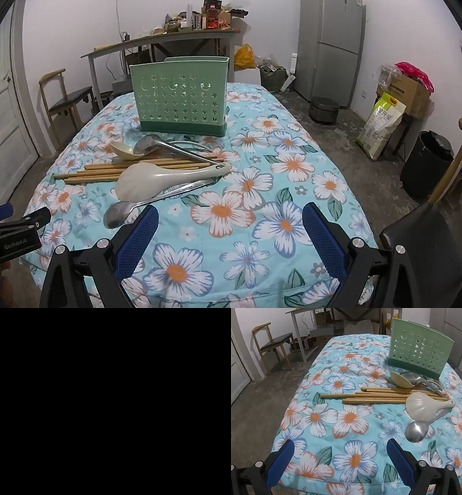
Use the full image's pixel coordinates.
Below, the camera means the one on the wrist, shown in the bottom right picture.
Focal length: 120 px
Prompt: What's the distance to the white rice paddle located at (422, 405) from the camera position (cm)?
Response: 18.5 centimeters

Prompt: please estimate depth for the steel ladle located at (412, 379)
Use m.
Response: 0.227 meters

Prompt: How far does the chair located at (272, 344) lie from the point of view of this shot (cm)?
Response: 98.5 centimeters

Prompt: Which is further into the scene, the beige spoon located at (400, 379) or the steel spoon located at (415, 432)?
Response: the beige spoon

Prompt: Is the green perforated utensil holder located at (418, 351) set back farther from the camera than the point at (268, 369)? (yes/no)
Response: no

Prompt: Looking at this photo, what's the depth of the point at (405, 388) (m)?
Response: 0.230 meters

